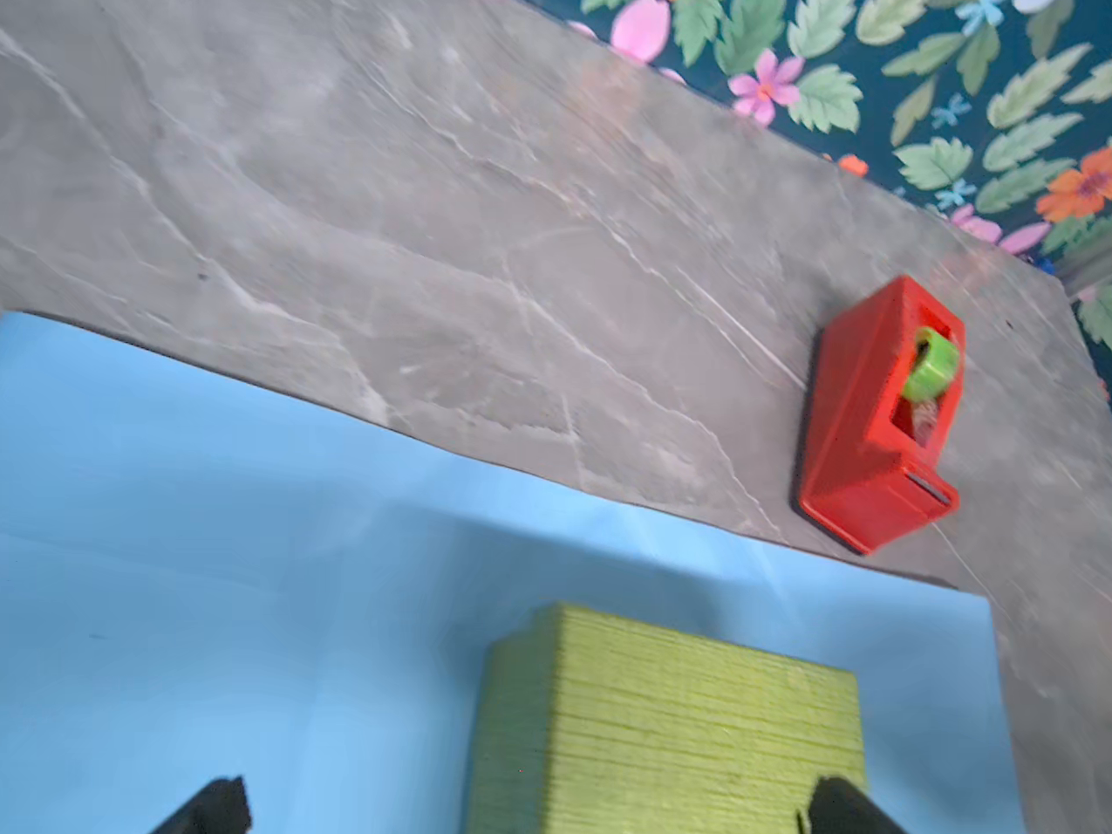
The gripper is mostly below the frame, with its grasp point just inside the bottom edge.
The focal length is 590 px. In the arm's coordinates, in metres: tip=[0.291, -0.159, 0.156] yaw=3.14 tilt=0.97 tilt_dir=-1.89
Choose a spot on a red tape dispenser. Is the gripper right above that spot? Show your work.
Red tape dispenser: at (883, 399)
Going straight down, the gripper lands at: (363, 792)
Offset right in the picture ≈ 0.263 m
Offset up in the picture ≈ 0.185 m
Picture right, in the arm's axes = (cos(yaw), sin(yaw)) = (cos(3.14), sin(3.14)) = (-1.000, 0.002)
Picture up, in the arm's axes = (-sin(yaw), cos(yaw)) = (-0.002, -1.000)
Move = offset right · picture right + offset up · picture up = 0.263 · (-1.000, 0.002) + 0.185 · (-0.002, -1.000) = (-0.263, -0.184) m
New position = tip + move = (0.291, -0.159) + (-0.263, -0.184) = (0.028, -0.343) m
Distance to move = √((-0.263)² + (-0.184)²) = 0.321 m
Lined up (within 0.02 m)? 0.321 ≥ 0.02, so no
